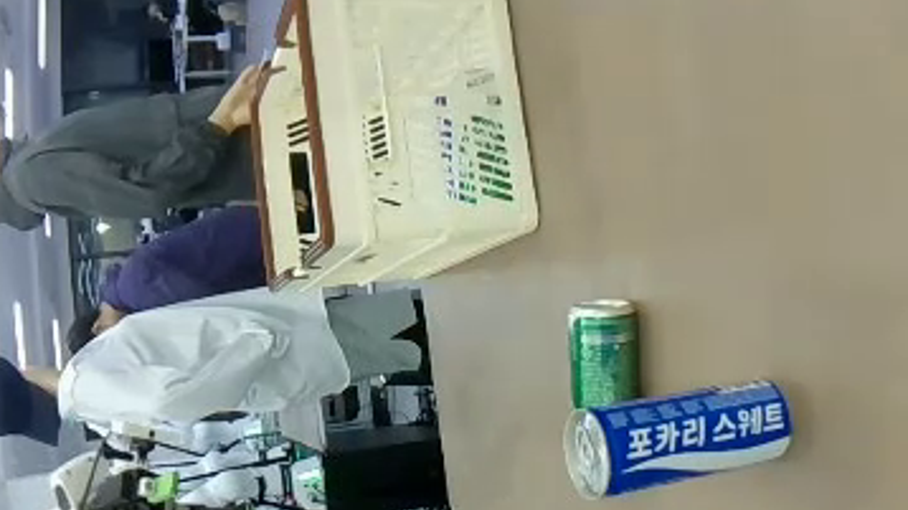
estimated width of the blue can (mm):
48
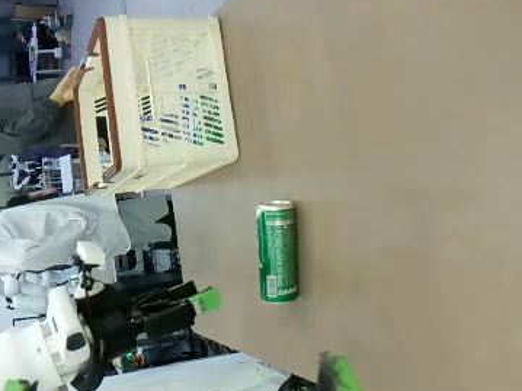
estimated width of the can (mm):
51
